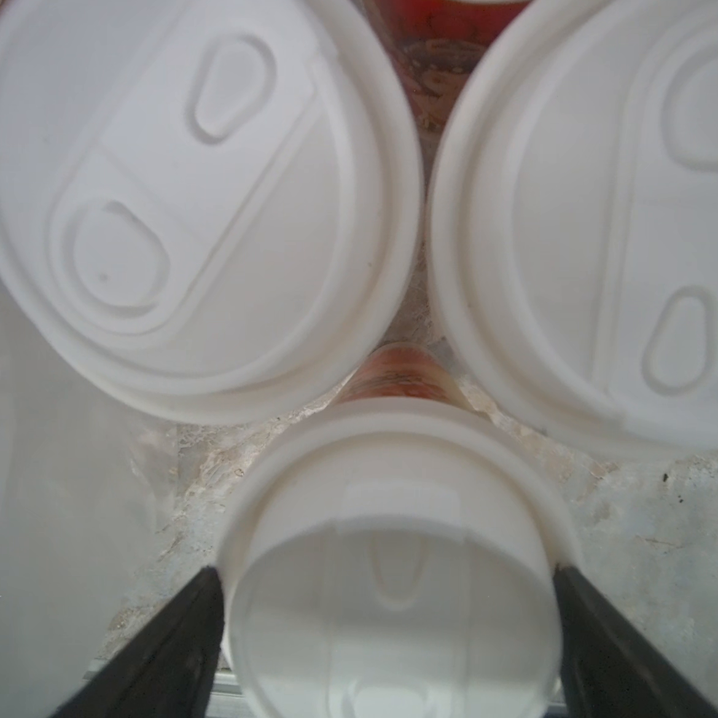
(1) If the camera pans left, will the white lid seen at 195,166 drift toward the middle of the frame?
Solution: yes
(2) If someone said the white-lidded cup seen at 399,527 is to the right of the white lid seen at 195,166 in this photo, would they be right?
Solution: yes
